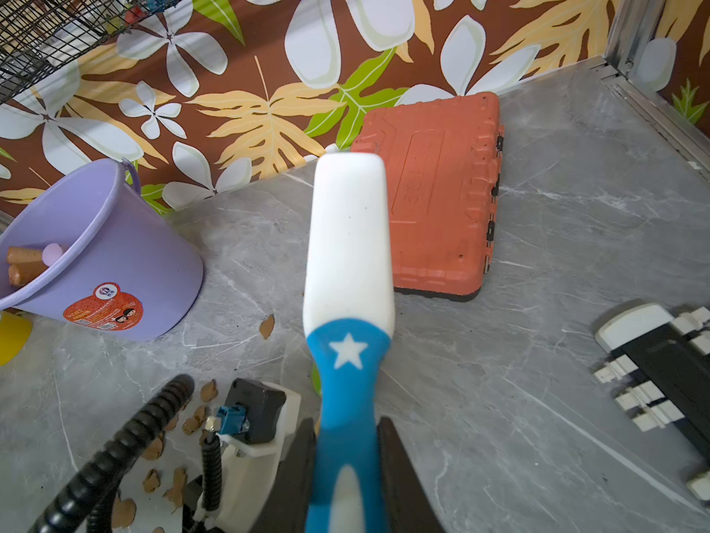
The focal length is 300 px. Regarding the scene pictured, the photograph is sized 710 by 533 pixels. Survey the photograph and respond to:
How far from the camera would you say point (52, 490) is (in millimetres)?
368

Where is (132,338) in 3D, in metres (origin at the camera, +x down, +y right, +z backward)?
(0.098, -0.327, -0.422)

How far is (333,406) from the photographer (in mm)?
86

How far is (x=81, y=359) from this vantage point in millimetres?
474

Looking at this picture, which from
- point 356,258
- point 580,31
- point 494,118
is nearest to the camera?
point 356,258

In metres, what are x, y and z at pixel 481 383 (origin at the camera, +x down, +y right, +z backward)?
(0.102, 0.117, -0.285)

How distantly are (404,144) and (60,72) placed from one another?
0.52m

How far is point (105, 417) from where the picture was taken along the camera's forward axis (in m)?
0.40

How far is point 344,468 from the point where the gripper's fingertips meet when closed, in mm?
20

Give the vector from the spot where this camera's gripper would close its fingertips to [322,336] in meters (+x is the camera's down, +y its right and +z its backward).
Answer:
(-0.028, -0.007, -0.005)

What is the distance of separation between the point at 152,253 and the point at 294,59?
13.04 inches

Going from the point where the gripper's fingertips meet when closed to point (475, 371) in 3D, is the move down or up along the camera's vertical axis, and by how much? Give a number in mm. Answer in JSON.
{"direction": "down", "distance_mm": 43}

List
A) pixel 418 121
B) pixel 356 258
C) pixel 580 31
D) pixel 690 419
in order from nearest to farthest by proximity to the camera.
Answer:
pixel 356 258
pixel 690 419
pixel 418 121
pixel 580 31

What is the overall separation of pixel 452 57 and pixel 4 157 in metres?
0.81

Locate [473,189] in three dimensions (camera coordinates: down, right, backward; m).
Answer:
(-0.076, 0.125, -0.324)

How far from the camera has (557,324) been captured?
0.29 m

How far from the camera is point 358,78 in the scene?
472 mm

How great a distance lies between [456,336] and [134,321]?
1.342 feet

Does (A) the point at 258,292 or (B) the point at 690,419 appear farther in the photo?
(A) the point at 258,292

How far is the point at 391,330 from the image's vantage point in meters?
0.11

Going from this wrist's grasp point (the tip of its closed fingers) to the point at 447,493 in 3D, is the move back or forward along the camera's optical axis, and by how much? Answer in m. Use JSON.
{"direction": "forward", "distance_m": 0.157}

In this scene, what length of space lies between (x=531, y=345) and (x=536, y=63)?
425 millimetres

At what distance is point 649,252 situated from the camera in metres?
0.30

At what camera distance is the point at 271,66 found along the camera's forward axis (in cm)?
44.9

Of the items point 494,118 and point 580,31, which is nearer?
point 494,118

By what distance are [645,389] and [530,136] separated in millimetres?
305
